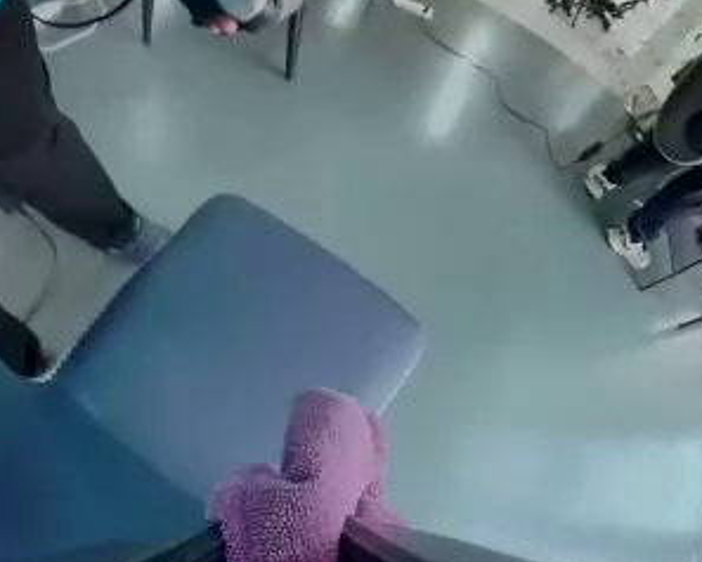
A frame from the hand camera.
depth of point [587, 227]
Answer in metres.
Depth: 1.496 metres.
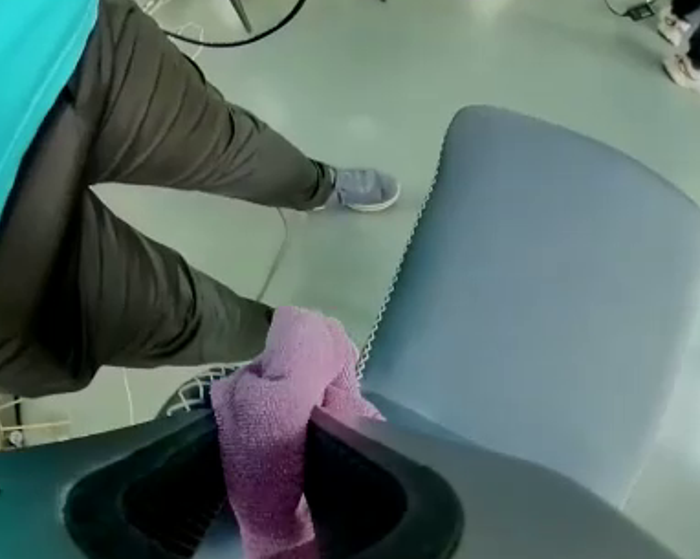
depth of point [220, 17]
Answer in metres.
Depth: 1.039 metres.
